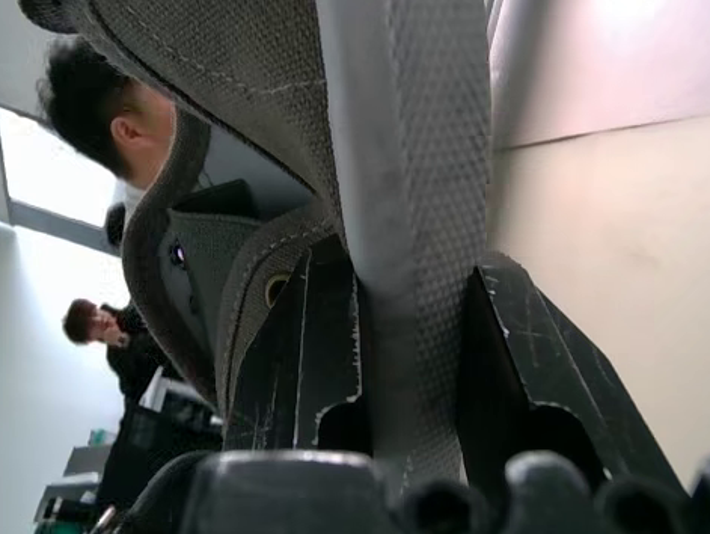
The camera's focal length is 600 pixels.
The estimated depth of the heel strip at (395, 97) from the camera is 2.8 inches.
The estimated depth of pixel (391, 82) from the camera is 2.8 inches.
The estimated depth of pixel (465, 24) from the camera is 2.9 inches.
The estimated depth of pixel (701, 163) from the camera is 12.0 inches.
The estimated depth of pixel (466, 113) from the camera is 3.0 inches.
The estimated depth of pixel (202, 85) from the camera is 3.9 inches.
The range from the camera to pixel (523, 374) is 2.6 inches.
